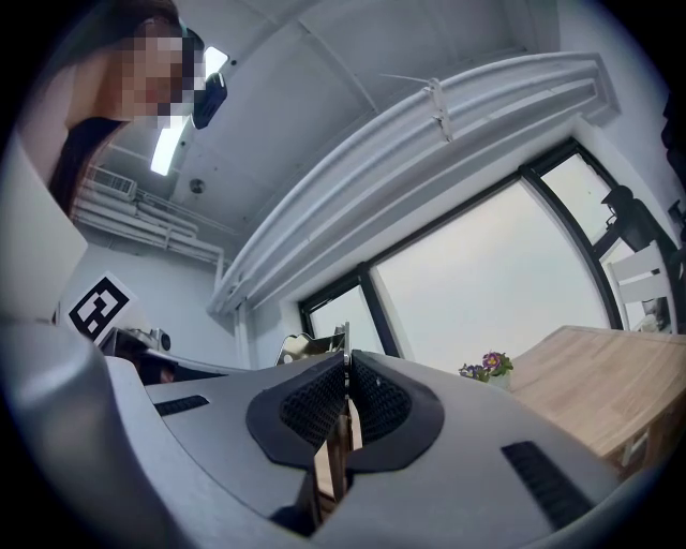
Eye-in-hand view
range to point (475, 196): 101.2 cm
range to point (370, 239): 116.6 cm
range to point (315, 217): 107.9 cm
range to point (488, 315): 89.0 cm
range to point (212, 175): 148.2 cm
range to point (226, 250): 217.2 cm
